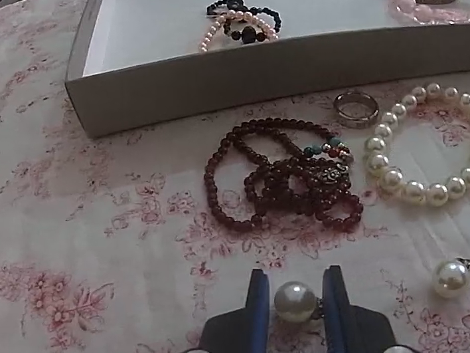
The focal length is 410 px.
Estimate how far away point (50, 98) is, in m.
0.206
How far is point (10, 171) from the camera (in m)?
0.168
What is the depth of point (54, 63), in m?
0.230
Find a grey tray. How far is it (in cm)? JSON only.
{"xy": [329, 60], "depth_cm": 18.5}
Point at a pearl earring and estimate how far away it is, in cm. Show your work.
Location: (293, 302)
Edges: (296, 281), (296, 323)
Apparent size = 323 − 281 = 42 px
Actual size ≈ 1.3 cm
Depth = focal length × actual size / apparent size = 410 × 1.3 / 42 = 12.7 cm
